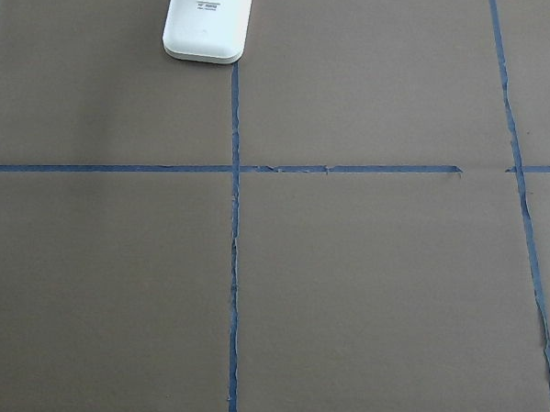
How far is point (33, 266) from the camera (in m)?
0.85
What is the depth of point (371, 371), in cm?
79.6
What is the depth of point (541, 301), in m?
0.83
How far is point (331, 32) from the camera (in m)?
0.98
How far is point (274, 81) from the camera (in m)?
0.95
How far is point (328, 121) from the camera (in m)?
0.93
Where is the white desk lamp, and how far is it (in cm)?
(207, 20), 96.3 cm
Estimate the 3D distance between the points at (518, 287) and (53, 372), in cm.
60.4
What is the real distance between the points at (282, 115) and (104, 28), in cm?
30.9
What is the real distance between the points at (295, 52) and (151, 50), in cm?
21.7
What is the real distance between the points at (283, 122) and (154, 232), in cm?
24.8
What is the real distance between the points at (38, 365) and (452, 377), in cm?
51.5
